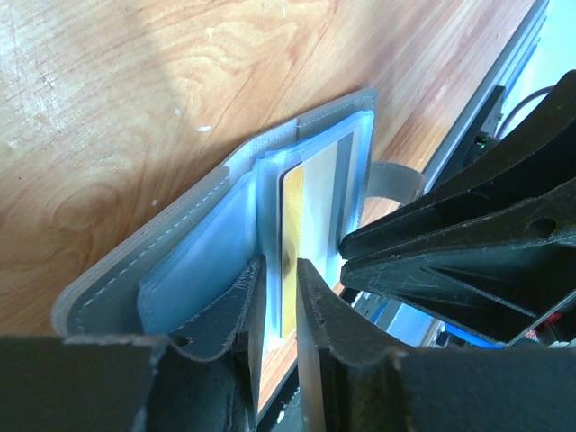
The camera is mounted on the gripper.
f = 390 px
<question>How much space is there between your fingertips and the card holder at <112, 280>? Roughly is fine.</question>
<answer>3 inches</answer>
